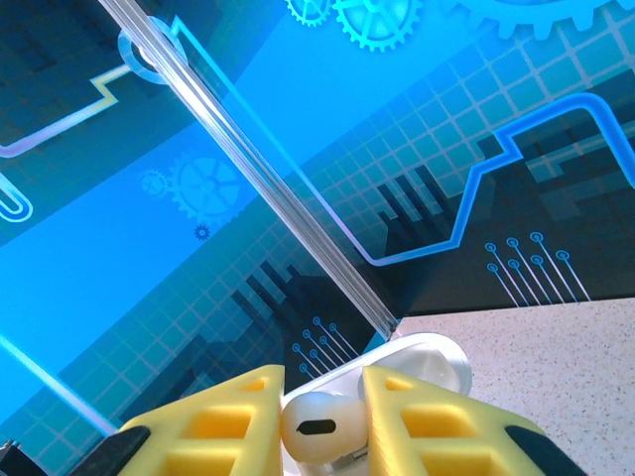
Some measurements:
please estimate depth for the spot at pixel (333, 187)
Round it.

75 centimetres

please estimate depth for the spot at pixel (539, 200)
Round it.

52 centimetres

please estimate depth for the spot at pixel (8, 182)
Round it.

58 centimetres

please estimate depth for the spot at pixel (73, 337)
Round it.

59 centimetres

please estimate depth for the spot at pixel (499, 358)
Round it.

59 centimetres

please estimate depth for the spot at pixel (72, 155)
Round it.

64 centimetres

